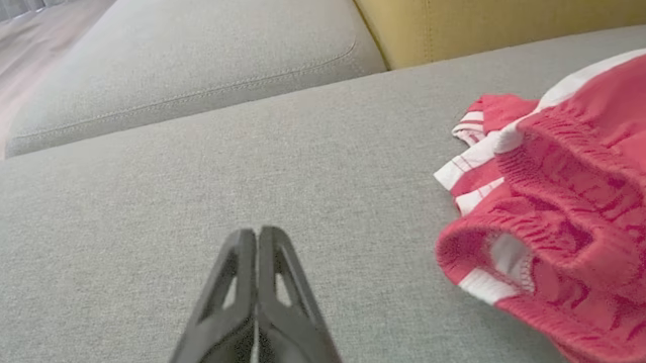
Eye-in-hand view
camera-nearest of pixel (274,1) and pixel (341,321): Pixel (341,321)
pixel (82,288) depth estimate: 0.28m
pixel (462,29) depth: 0.58m
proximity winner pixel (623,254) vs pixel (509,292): Pixel (623,254)
